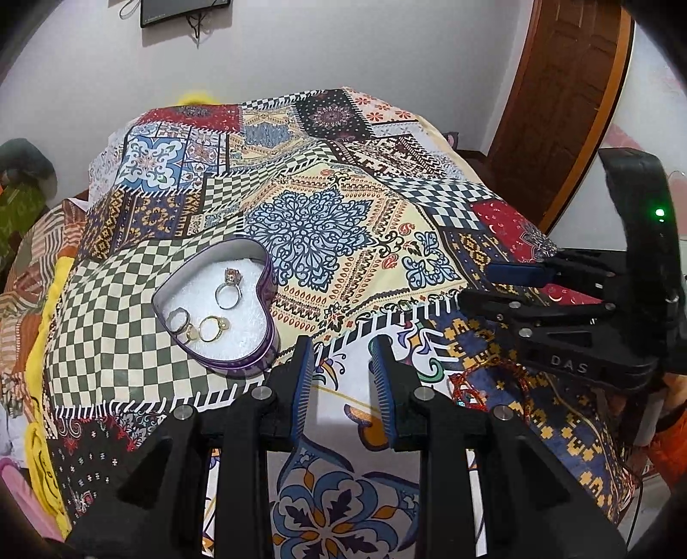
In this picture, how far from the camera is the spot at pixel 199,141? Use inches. approximately 15.8 inches
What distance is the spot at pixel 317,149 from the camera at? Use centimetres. approximately 35.9 centimetres
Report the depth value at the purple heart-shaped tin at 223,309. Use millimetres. approximately 175 millimetres
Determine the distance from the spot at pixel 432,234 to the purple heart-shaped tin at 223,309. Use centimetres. approximately 18.1 centimetres
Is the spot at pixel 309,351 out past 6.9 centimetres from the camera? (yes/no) yes
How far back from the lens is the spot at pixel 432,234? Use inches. approximately 8.7 inches
